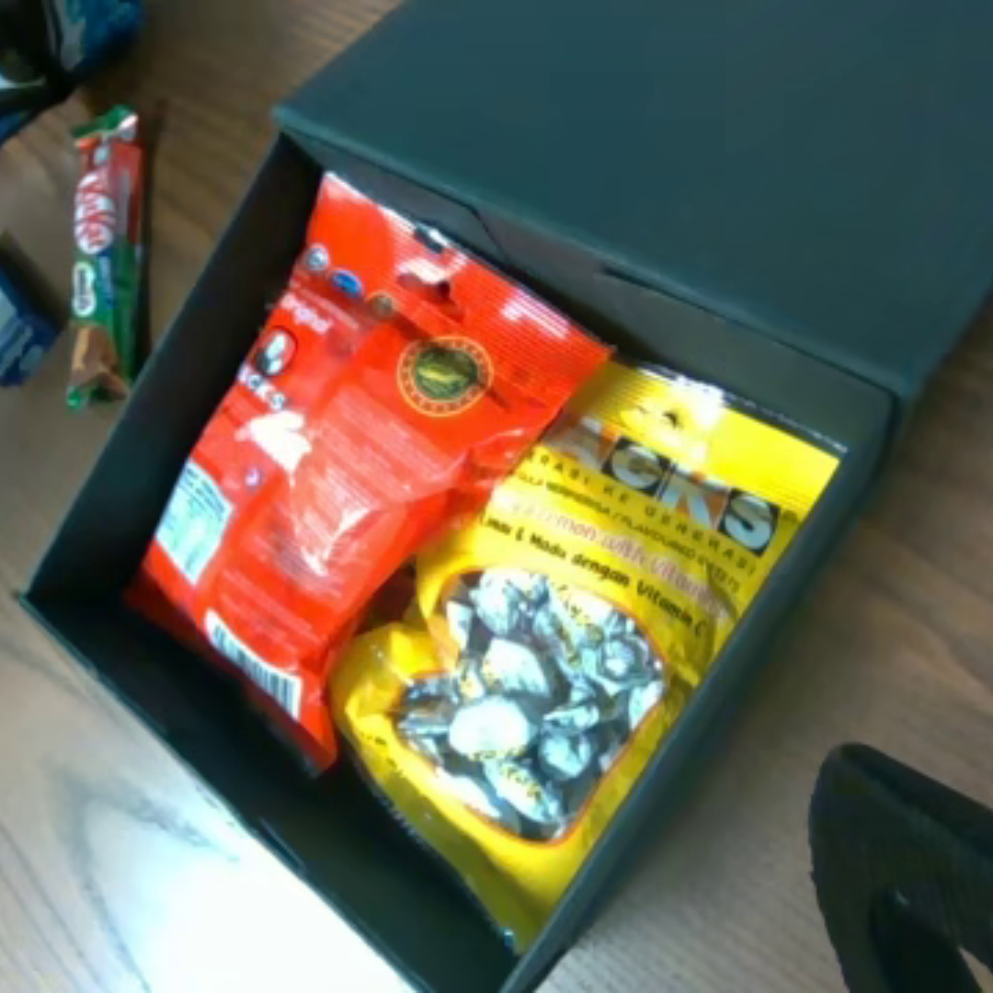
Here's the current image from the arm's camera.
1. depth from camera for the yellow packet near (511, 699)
25.5cm
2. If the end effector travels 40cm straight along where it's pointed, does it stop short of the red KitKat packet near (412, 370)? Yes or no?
no
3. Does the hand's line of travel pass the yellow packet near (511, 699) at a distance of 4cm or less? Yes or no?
no
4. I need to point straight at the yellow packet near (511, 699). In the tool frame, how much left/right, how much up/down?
4.1cm right, then 8.8cm down
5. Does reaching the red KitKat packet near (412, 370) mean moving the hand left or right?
right
